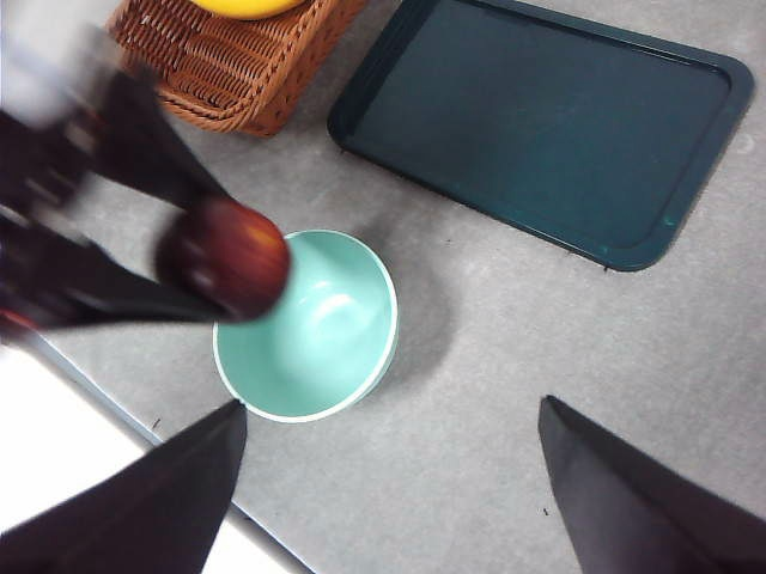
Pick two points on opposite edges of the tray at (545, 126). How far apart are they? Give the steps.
Real size ≈ 27.1 cm
Opposite edges: (381, 34), (707, 180)
Apparent size = √((707 - 381)² + (180 - 34)²) = 357 px
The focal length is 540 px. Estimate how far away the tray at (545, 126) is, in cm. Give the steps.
Depth = focal length · real size / apparent size = 540 · 27.1 / 357 = 41.0 cm
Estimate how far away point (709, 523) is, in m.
0.072
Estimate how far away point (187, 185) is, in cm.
23.5
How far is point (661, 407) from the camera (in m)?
0.308
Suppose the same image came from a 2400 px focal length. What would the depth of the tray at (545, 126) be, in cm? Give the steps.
Depth = focal length · real size / apparent size = 2400 · 27.1 / 357 = 182.2 cm
